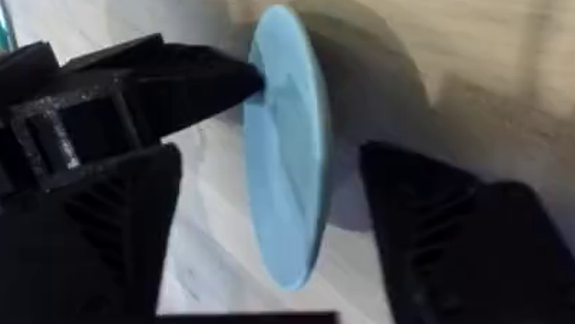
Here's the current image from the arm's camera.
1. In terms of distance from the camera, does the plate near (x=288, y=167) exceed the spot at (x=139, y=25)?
Nope.
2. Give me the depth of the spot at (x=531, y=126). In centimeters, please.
16.2cm.
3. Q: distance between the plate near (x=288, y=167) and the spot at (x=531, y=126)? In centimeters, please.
10.0cm.
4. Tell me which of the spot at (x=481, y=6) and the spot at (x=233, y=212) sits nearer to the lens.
The spot at (x=481, y=6).
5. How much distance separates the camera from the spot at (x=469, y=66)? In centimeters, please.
16.9cm.
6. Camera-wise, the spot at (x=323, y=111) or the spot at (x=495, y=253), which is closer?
The spot at (x=495, y=253).
